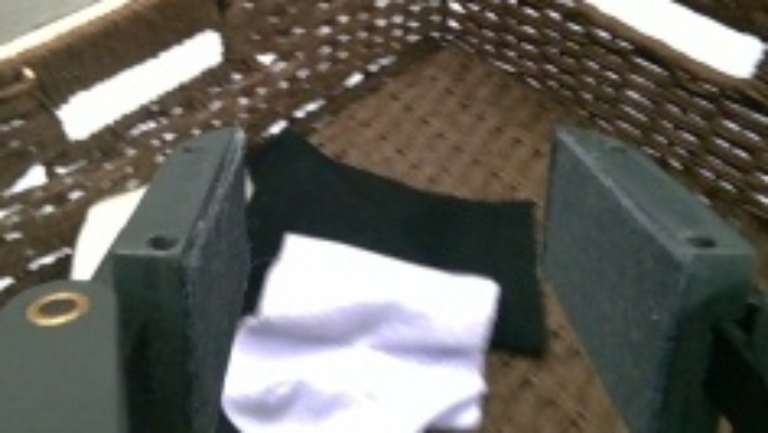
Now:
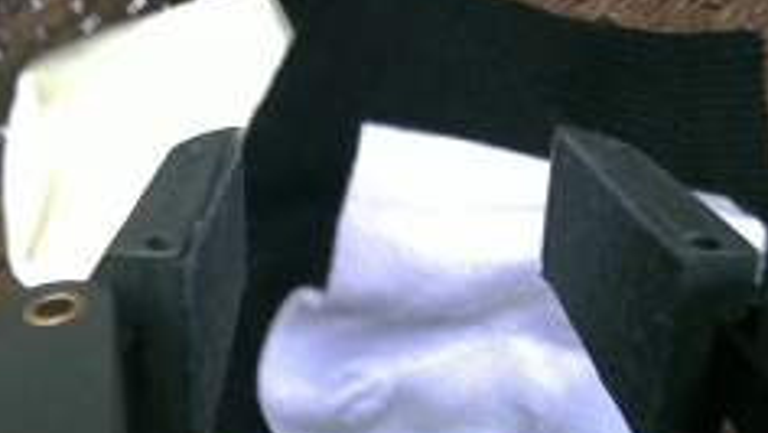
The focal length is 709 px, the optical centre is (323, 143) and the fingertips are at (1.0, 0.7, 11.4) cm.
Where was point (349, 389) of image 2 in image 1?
[271, 380]
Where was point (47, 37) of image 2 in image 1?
[109, 186]
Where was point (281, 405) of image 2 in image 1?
[230, 391]
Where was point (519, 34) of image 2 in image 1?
[387, 195]
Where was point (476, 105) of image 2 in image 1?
[355, 229]
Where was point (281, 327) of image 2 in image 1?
[234, 342]
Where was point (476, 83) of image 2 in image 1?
[356, 217]
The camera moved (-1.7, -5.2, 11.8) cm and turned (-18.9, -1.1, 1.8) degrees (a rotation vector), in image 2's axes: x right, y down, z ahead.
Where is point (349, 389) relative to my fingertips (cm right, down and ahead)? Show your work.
Same point in image 1: (271, 380)
Lens distortion: small
Without the rotation = (271, 380) rotated by (18.9, 1.1, -1.8) degrees = (291, 139)
Parallax in y = 139 - 389 = -250 px
Pixels from centre = 139 - 143 = -4 px
Depth = (focal length * move down - pixels from centre * move ahead) / parallax = (709 * (-5.2) - (-4) * 11.8) / (-250) = (-3686.8 - (-47.2)) / (-250) = -3639.6 / (-250) = 14.6 cm
Right of the camera = (x - centre x) * depth / focal length = (349 - 323) * 14.6 / 709 = 0.5 cm
Down from the camera = (y - centre y) * depth / focal length = (389 - 143) * 14.6 / 709 = 5.1 cm
From the fingertips = (right, down, depth) - fingertips = (0.5, 5.1, 14.6) - (1.0, 0.7, 11.4) = (-0.5, 4.4, 3.2) cm
Between the fingers? no
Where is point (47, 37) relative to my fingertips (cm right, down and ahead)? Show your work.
Same point in image 1: (109, 186)
Lens distortion: small
Without the rotation = (109, 186) rotated by (18.9, 1.1, -1.8) degrees = (115, -45)
Parallax in y = -45 - 37 = -82 px
Pixels from centre = -45 - 143 = -188 px
Depth = (focal length * move down - pixels from centre * move ahead) / parallax = (709 * (-5.2) - (-188) * 11.8) / (-82) = (-3686.8 - (-2218.4)) / (-82) = -1468.4 / (-82) = 17.9 cm
Right of the camera = (x - centre x) * depth / focal length = (47 - 323) * 17.9 / 709 = -7.0 cm
Down from the camera = (y - centre y) * depth / focal length = (37 - 143) * 17.9 / 709 = -2.7 cm
From the fingertips = (right, down, depth) - fingertips = (-7.0, -2.7, 17.9) - (1.0, 0.7, 11.4) = (-8.0, -3.4, 6.5) cm
Between the fingers? no
